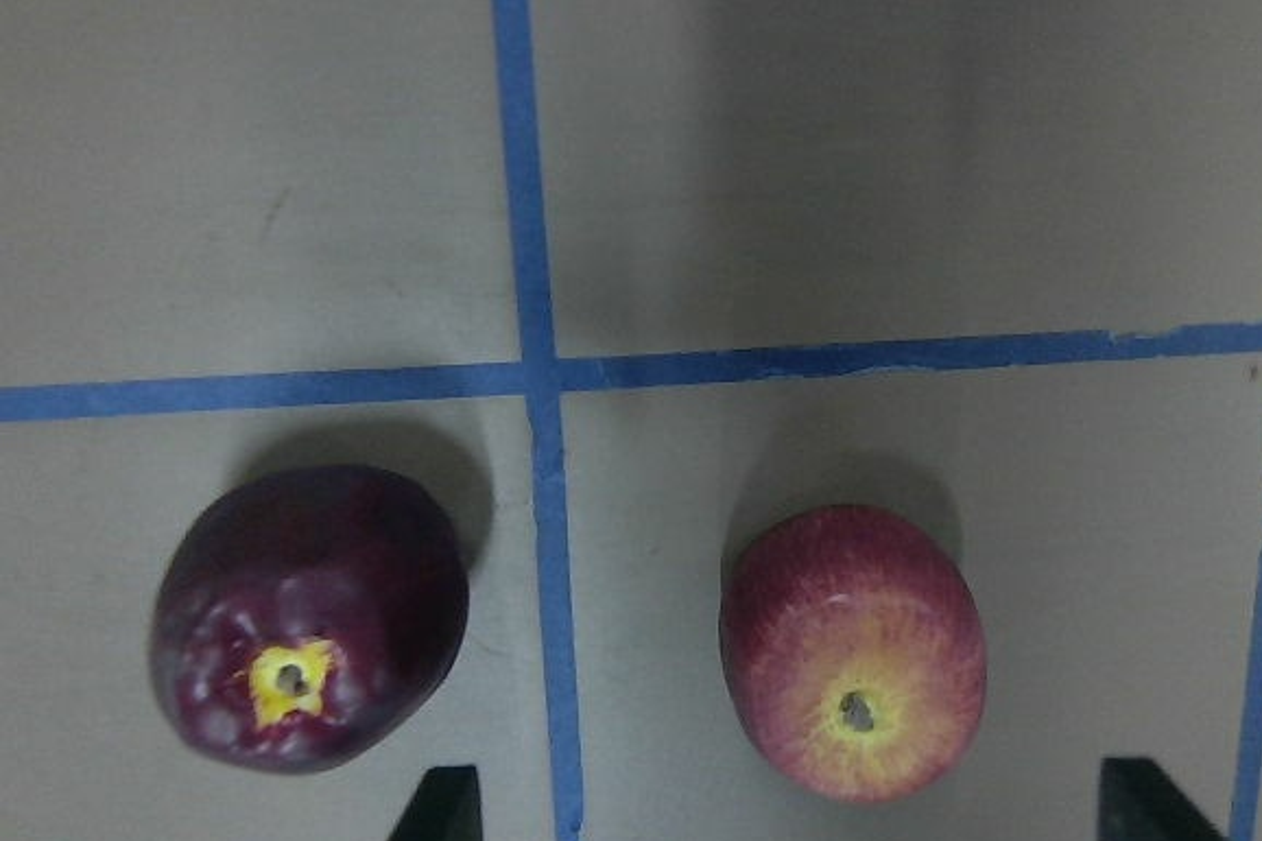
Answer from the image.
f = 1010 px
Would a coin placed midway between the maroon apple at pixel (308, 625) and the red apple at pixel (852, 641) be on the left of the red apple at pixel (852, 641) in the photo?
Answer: yes
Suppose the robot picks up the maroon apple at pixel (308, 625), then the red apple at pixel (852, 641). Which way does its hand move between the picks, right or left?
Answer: right
